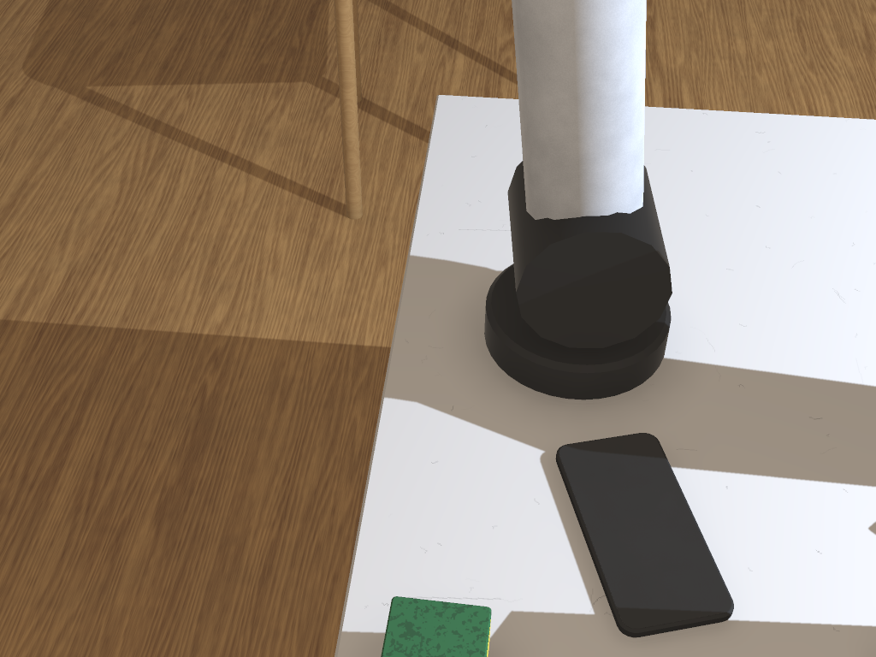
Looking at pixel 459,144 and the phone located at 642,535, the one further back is pixel 459,144.
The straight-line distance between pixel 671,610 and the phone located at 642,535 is 56 millimetres.
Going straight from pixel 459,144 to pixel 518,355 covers 317 millimetres.
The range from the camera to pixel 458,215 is 999 millimetres.
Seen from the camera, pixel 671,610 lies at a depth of 699 millimetres.
